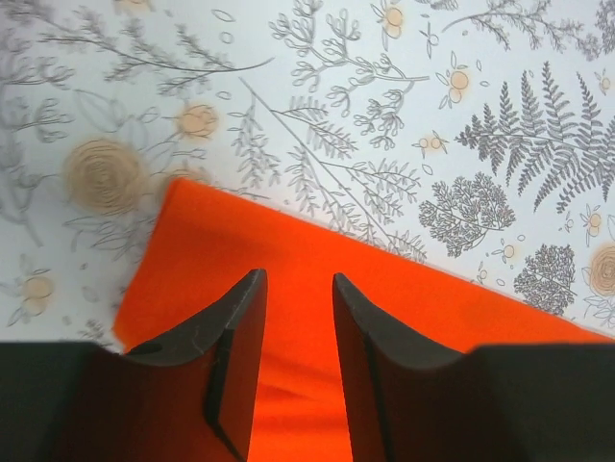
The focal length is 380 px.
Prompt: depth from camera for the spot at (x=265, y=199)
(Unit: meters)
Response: 0.215 meters.

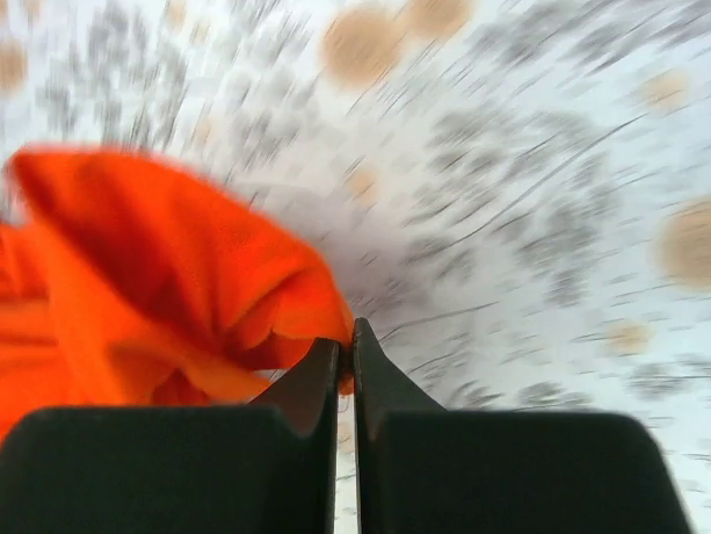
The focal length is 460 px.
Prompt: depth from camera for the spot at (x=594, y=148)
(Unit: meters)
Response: 0.202 meters.

